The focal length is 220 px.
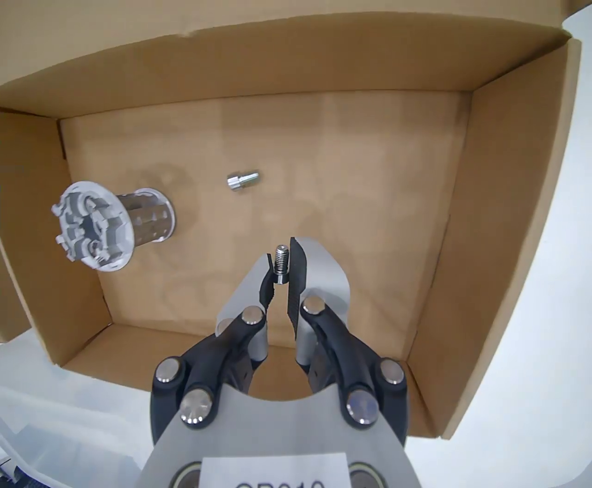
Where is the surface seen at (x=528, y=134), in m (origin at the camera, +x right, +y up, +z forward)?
(0.102, 0.047, 0.086)

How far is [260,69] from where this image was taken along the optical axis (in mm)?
113

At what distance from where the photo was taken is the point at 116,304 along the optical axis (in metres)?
0.23

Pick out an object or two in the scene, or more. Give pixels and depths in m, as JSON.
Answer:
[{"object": "ribbed hub", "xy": [112, 226], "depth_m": 0.135}, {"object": "small bolt", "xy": [280, 267], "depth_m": 0.114}, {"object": "matching bolt", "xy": [241, 180], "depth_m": 0.163}]

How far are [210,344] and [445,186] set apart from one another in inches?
6.52

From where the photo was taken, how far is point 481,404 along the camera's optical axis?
19.8 cm

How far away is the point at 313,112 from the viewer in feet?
0.49

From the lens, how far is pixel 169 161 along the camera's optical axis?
18.0 cm

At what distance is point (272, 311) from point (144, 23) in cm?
20.4

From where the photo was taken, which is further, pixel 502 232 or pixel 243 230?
pixel 243 230

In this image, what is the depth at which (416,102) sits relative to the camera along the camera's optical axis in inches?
5.24

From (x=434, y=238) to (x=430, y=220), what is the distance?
1.4 cm

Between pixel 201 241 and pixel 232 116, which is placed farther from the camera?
pixel 201 241

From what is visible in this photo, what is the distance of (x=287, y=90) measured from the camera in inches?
5.40

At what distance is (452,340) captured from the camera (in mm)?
137

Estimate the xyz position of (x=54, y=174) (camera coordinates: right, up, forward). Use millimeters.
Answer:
(-198, 57, 172)

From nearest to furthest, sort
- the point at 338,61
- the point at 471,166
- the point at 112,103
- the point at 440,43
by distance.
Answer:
the point at 440,43
the point at 338,61
the point at 471,166
the point at 112,103

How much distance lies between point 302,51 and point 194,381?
136 millimetres
